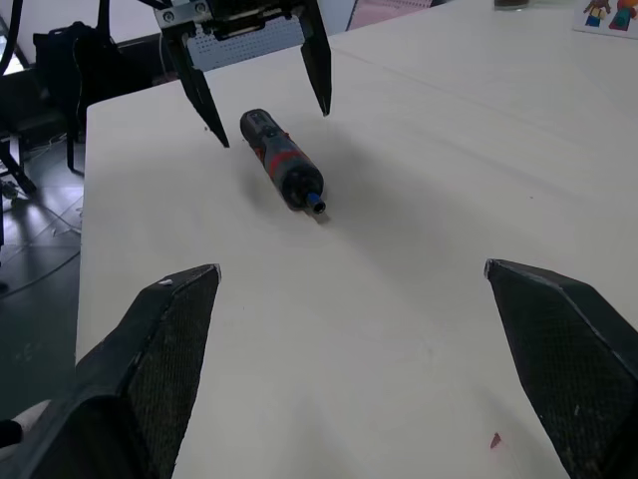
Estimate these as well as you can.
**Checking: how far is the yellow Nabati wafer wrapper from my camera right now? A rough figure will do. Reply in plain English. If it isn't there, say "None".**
None

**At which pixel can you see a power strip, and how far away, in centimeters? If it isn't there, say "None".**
None

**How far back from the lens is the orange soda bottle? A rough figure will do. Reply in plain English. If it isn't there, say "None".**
None

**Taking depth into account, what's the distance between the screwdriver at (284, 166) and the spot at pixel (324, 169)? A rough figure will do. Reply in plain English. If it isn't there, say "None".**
The distance separating the screwdriver at (284, 166) and the spot at pixel (324, 169) is roughly 5 cm.

